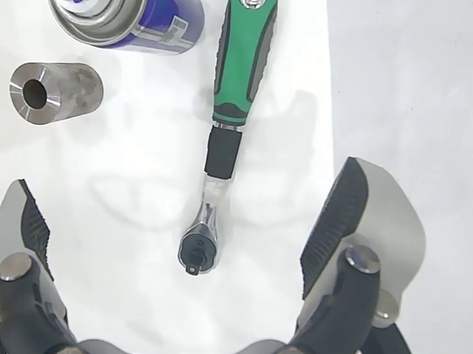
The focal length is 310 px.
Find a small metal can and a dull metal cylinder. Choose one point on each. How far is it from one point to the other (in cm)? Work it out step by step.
Small metal can: at (152, 11), depth ≈ 12.6 cm
Dull metal cylinder: at (44, 91), depth ≈ 20.4 cm
Difference across the image ≈ 8.2 cm
Depth difference = 20.4 - 12.6 = 7.8 cm
Total distance = √(difference across the image² + depth difference²) = √(8.2² + 7.8²) = 11.3 cm
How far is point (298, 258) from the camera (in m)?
0.228
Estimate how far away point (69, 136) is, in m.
0.255
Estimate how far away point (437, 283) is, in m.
0.787
